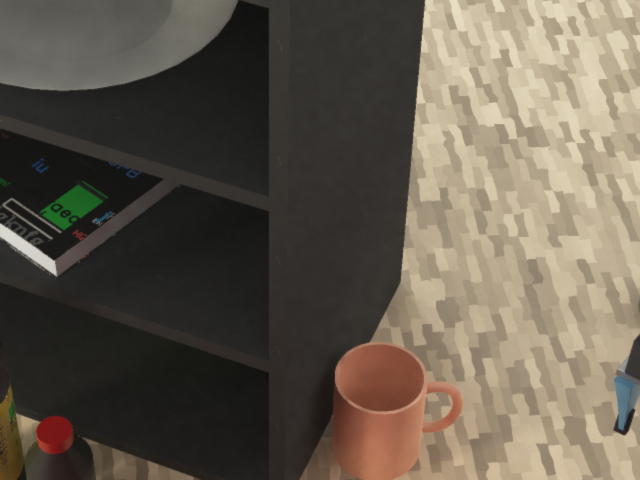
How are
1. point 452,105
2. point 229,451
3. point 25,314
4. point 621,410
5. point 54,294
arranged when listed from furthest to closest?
point 452,105, point 25,314, point 229,451, point 54,294, point 621,410

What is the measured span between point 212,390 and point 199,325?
0.21 meters

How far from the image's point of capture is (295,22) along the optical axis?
106.9cm

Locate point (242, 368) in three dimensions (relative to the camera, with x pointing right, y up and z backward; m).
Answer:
(-0.075, -0.125, -1.556)

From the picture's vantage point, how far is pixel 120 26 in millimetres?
1310

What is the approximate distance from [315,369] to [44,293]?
0.24 metres

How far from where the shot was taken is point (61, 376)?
1.54 meters

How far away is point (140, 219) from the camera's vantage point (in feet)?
4.68

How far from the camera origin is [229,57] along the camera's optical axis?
1292 millimetres

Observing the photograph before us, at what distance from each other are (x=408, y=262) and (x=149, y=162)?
52.7 cm

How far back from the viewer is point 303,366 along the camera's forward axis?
137.1 cm

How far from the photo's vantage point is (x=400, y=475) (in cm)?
148.9

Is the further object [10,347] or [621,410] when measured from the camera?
[10,347]

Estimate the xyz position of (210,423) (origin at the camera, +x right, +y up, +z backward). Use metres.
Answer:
(-0.103, -0.173, -1.509)

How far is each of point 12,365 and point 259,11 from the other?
45.3 cm

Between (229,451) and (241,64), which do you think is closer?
(241,64)

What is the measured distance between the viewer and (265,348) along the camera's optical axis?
4.356 ft
